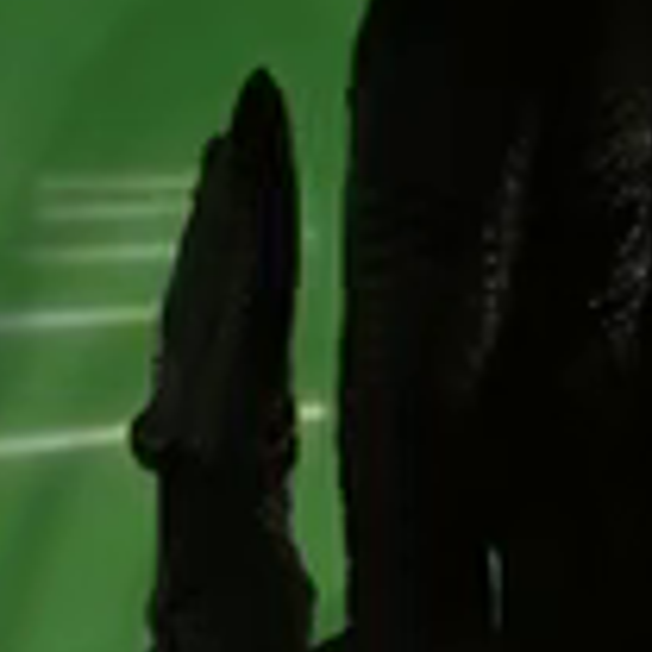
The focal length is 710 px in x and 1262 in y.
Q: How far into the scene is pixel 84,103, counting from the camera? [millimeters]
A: 1254 mm
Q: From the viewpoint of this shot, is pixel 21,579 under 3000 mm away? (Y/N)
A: Y
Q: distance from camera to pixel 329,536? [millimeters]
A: 1346 mm
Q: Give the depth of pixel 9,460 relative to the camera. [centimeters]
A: 129.1 cm
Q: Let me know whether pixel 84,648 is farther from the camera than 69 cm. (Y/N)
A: Y
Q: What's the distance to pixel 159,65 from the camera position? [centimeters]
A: 126.5 cm
